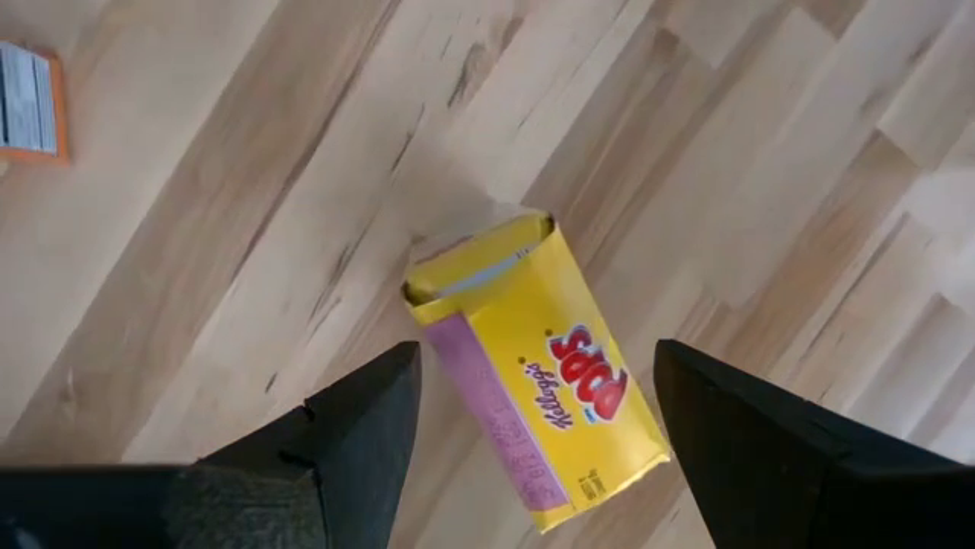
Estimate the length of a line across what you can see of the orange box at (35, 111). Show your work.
Physical size ≈ 4.1 cm
Edges: (35, 49), (35, 162)
Size in the image = 162 − 49 = 113 px
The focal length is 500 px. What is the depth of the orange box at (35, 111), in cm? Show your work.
Depth = focal length × physical size / size in the image = 500 × 4.1 / 113 = 18.1 cm
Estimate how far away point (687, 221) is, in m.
0.247
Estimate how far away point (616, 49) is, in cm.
22.9
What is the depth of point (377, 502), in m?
0.080
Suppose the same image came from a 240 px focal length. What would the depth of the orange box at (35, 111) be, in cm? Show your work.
Depth = focal length × physical size / size in the image = 240 × 4.1 / 113 = 8.7 cm
